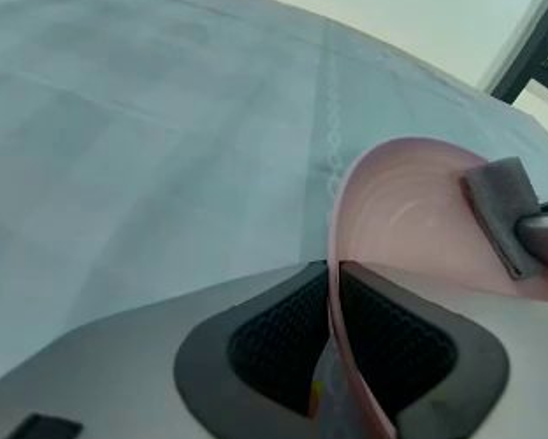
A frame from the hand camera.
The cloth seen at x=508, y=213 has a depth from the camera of 6.0 inches.
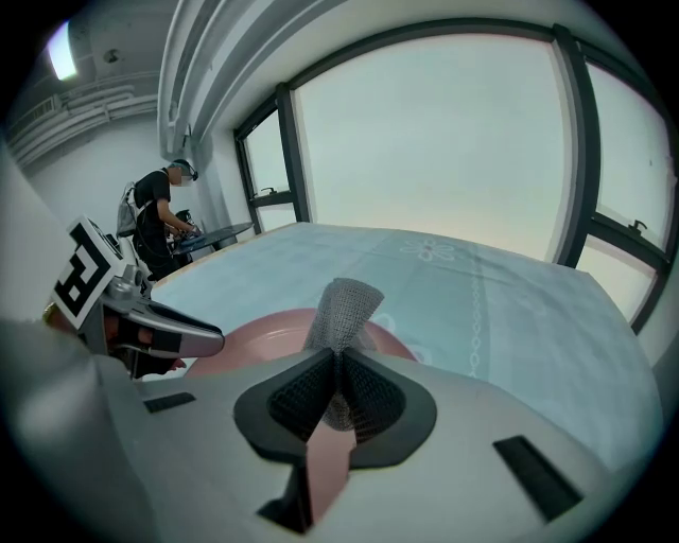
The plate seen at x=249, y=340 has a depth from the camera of 7.2 inches.
